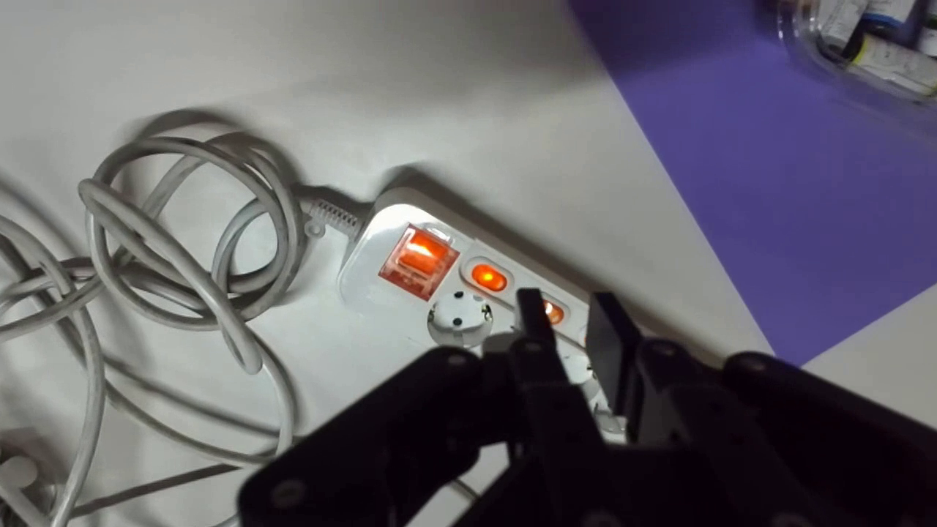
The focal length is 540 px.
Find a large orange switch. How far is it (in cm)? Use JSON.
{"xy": [421, 257], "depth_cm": 29.3}
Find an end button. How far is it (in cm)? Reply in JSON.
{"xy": [490, 277], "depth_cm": 30.3}
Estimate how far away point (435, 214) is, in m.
0.287
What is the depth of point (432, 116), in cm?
30.6
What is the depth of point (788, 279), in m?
0.372
